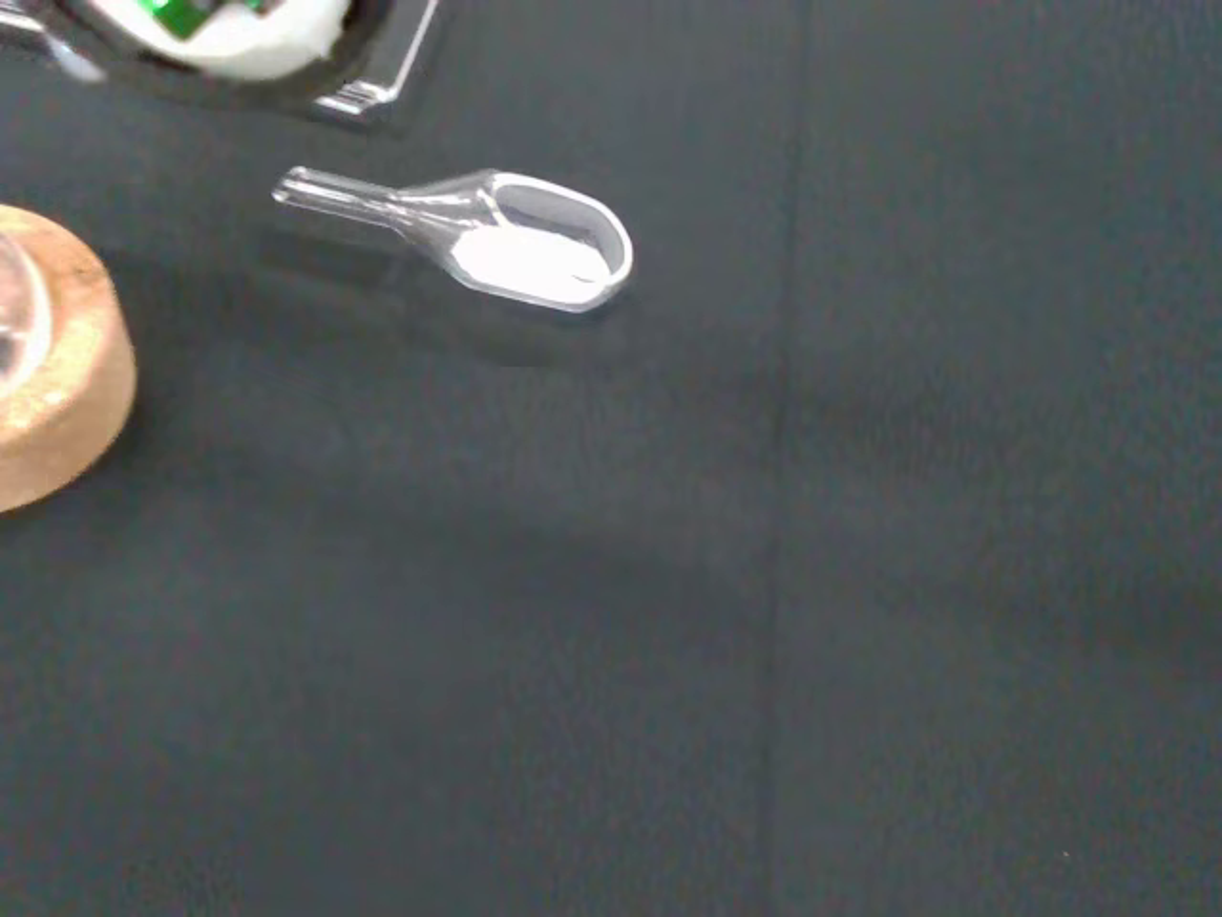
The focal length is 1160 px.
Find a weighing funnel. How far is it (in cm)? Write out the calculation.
Pixel: (487, 237)
Edge pixels: (281, 178), (633, 266)
Size in pixels = √((633 - 281)² + (266 - 178)²) = 363 px
Real size ≈ 11.2 cm
Distance from the camera = focal length · real size / size in pixels = 1160 · 11.2 / 363 = 35.8 cm
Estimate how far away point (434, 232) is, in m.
0.352
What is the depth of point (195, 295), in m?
0.333
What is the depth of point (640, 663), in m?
0.302
